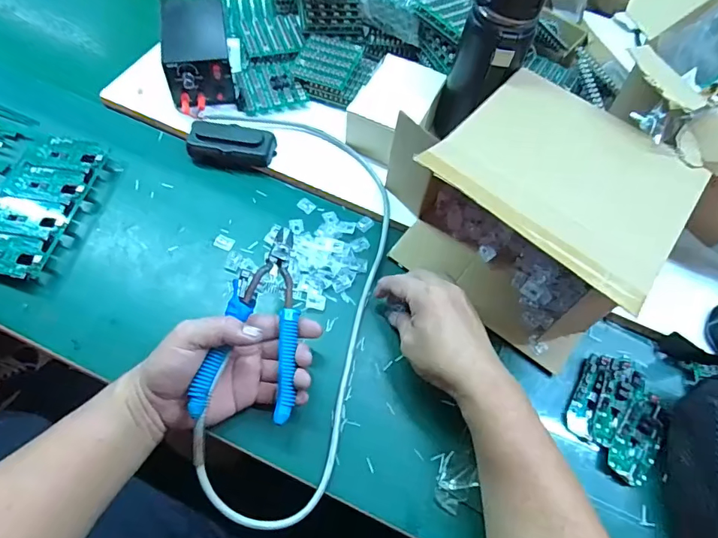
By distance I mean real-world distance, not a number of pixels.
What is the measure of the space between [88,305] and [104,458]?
178mm

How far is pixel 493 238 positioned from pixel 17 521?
500 mm

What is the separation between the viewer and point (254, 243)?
1.778 feet

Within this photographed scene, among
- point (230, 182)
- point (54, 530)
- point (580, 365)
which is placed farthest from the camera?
point (230, 182)

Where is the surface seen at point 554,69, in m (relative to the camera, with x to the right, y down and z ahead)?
(0.277, -0.283, 0.657)

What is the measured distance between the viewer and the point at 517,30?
1.581 feet

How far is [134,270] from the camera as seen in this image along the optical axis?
0.516 metres

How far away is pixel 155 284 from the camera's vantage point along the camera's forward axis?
51.2cm

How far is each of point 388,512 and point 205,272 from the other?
31.3 cm

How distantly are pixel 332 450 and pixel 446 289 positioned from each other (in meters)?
0.186

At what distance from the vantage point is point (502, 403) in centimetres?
39.2

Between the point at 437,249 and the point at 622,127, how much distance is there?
0.768 feet

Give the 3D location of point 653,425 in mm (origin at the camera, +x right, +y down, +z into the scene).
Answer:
(294, 156, 461)

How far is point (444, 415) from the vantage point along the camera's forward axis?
0.464 metres

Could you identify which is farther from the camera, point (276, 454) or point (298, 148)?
point (298, 148)

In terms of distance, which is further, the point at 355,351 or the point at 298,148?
the point at 298,148

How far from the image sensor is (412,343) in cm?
43.4

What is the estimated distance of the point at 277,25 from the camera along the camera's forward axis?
0.695 metres

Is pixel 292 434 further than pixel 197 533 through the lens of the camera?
No

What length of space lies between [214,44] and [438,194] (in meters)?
0.347

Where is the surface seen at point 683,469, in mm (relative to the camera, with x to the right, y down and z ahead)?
(301, 186, 428)

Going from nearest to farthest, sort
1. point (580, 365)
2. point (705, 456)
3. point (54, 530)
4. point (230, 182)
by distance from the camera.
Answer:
point (54, 530) → point (705, 456) → point (580, 365) → point (230, 182)

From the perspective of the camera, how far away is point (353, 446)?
0.443 metres
